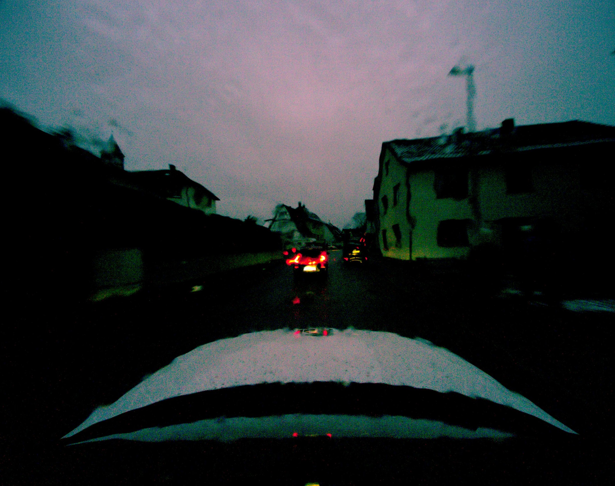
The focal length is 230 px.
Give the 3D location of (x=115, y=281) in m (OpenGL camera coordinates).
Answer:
(-5.61, -1.12, -6.58)

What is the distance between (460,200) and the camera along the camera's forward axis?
12.6 metres

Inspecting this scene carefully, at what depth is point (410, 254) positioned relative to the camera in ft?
41.6

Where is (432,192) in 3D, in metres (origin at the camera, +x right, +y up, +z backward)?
(6.74, 2.70, -12.85)

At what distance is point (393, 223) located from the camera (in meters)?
15.9

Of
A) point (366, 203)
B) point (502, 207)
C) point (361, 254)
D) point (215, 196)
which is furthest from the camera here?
point (366, 203)

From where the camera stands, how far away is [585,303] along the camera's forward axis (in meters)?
4.81

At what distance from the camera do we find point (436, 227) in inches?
504

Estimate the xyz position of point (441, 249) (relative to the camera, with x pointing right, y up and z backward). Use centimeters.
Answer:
(716, -41, -1272)

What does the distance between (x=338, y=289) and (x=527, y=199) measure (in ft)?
38.7

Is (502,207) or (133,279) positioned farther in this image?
(502,207)

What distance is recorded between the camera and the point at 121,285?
6.78 m

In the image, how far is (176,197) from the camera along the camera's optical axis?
29.0m

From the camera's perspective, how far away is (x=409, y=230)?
13063 mm

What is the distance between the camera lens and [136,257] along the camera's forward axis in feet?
23.7

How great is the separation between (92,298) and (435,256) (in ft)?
47.0

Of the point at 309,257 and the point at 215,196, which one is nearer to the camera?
the point at 309,257

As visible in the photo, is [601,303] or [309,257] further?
[309,257]

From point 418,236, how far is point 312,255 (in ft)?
22.6

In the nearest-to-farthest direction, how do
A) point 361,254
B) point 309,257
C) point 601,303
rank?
1. point 601,303
2. point 309,257
3. point 361,254

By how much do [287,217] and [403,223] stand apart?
40.1 metres

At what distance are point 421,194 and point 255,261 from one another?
12292 mm

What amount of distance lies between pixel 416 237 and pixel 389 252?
4.82 meters
